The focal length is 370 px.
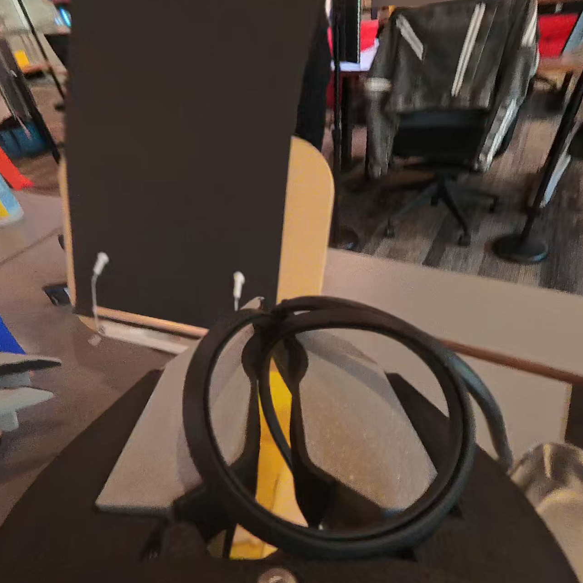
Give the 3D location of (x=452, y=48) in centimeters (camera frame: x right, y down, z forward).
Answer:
(59.1, -87.6, 152.5)

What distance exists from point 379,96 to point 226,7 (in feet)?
4.862

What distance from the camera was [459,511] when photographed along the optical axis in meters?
0.061

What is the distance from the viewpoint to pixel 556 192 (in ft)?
7.721

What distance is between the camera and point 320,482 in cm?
6.5

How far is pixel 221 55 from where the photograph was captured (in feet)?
1.267

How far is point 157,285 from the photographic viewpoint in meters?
0.431

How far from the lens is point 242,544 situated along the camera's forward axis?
12.34 inches

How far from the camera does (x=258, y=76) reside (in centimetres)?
37.3

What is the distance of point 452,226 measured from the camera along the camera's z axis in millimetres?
2143

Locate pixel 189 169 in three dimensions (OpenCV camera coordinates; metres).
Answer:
(-0.109, -0.123, 0.403)

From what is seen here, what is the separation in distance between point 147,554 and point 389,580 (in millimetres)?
37

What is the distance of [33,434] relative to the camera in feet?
1.437

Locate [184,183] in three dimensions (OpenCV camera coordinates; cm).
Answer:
(-11.6, -11.0, 40.6)
